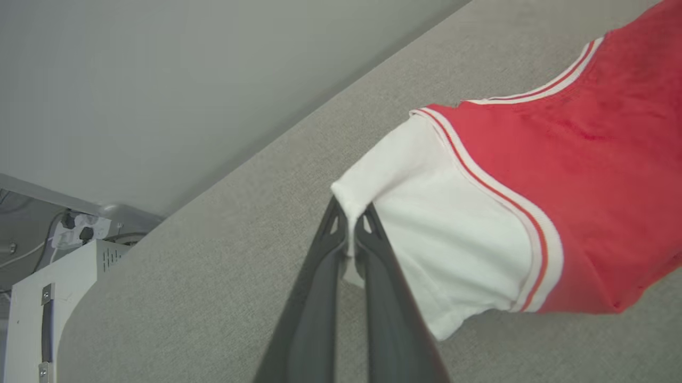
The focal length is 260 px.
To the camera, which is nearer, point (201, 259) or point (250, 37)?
point (201, 259)

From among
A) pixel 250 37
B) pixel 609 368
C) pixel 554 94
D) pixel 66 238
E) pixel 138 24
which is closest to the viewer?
pixel 609 368

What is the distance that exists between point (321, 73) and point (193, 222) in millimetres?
377

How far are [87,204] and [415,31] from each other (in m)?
0.75

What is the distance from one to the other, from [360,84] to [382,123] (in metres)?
0.08

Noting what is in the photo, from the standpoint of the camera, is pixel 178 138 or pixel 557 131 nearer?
pixel 557 131

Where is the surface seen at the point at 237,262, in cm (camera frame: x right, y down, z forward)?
(-10.0, 7.9, 25.4)

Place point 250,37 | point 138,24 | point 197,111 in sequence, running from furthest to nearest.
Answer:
1. point 197,111
2. point 250,37
3. point 138,24

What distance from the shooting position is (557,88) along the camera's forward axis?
0.24 metres

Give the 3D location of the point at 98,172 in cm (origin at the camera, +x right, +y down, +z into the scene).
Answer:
(-40.8, -1.6, 42.6)

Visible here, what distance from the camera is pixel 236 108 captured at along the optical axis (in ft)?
1.58

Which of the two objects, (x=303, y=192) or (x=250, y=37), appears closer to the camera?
(x=303, y=192)

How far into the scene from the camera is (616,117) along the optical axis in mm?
195

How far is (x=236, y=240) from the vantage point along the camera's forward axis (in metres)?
0.27

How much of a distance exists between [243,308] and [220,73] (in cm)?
36.1

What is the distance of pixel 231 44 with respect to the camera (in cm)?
39.3

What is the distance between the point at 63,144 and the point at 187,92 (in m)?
0.19

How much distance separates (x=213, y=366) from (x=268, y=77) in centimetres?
43.3

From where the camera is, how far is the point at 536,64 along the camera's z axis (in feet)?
0.91

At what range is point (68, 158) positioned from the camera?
1.255 feet

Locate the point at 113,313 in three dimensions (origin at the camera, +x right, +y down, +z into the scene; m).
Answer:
(-0.246, 0.144, 0.271)

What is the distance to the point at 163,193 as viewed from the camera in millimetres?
538

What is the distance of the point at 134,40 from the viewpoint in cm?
32.1
